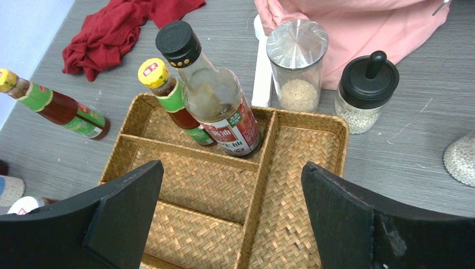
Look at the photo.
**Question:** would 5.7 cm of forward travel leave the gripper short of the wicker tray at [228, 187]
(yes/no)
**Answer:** Yes

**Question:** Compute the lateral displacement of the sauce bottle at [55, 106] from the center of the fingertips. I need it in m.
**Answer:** Just about 0.288 m left.

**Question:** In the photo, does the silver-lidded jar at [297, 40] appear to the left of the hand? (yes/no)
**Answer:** No

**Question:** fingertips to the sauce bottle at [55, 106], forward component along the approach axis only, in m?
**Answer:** Around 0.209 m forward.

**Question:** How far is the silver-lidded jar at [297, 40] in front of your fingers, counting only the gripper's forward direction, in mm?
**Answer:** 173 mm along the approach axis.

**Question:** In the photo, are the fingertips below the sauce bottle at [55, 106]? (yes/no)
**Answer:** Yes.

